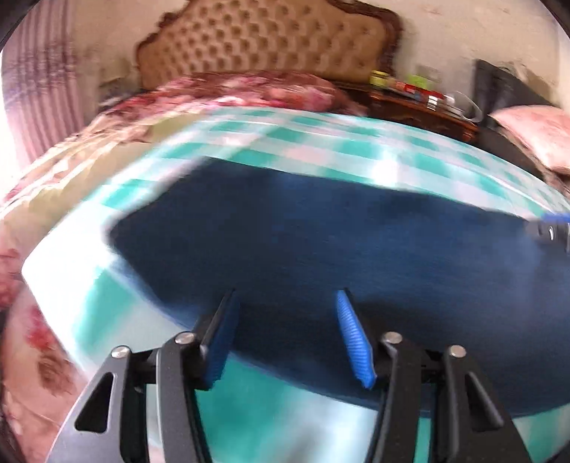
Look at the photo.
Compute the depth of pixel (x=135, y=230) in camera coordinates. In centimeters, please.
18.4 cm.
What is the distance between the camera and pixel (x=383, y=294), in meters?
0.136 m.
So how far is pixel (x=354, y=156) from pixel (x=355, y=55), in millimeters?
1228 mm.
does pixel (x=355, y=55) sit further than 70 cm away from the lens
Yes.
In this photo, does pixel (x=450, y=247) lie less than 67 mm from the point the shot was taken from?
No.
